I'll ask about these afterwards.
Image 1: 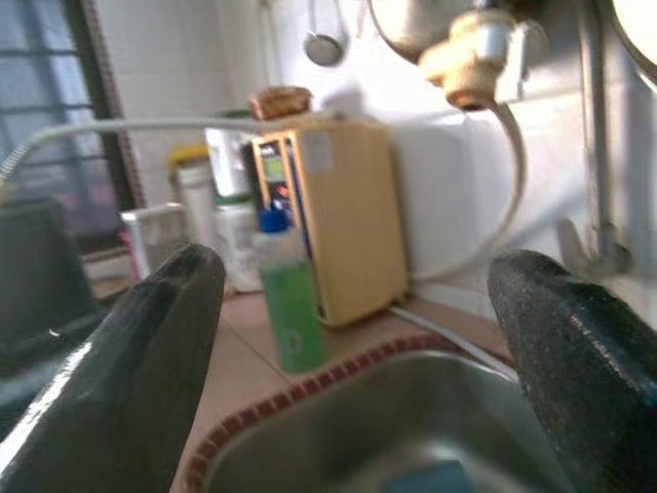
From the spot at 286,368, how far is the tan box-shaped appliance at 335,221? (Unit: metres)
About 0.197 m apart.
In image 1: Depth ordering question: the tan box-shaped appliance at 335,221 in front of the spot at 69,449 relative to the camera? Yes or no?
No
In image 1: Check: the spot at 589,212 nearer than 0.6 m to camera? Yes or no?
Yes
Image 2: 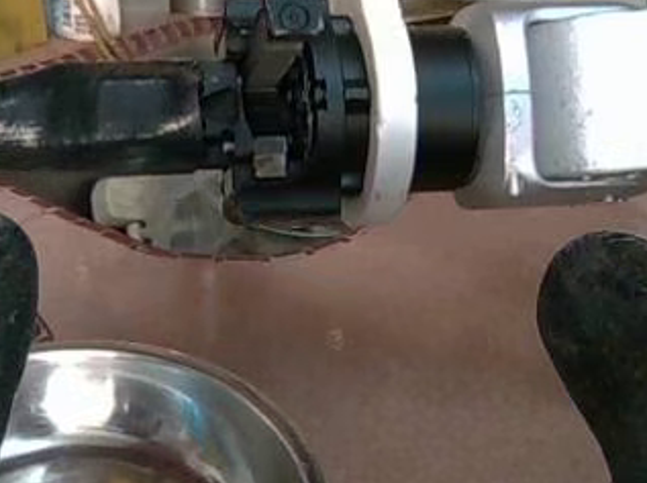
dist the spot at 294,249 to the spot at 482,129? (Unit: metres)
Roughly 0.189 m.
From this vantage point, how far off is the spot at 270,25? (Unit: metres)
The spot at 270,25 sits about 0.201 m away.
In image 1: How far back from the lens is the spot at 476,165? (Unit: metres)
Roughly 0.510 m.
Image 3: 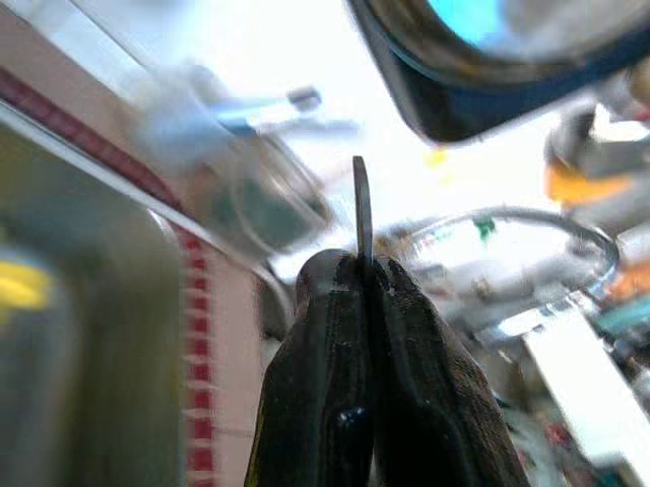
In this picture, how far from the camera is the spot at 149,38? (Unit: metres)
Close to 0.329 m.
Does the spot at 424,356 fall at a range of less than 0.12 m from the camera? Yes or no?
Yes
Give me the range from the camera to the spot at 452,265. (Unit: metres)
Close to 0.595 m.
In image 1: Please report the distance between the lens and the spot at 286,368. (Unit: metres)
0.505 m.
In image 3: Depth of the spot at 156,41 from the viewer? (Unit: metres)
I'd estimate 0.332 m.
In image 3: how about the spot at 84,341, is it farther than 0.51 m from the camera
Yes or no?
No
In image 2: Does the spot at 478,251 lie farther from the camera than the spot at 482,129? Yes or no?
Yes
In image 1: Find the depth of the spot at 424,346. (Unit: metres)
Somewhere near 0.526 m.
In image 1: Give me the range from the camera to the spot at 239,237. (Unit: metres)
It's roughly 0.805 m from the lens.
